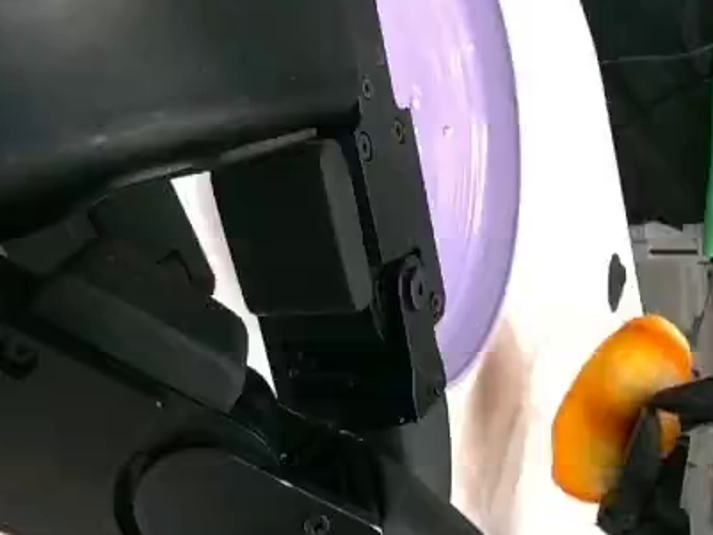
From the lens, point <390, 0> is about 11.1 inches away.
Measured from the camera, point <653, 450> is 12.7 inches away.
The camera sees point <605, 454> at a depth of 12.9 inches.
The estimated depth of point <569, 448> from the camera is 13.2 inches.
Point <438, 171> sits 12.5 inches from the camera.
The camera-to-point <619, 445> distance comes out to 12.9 inches.
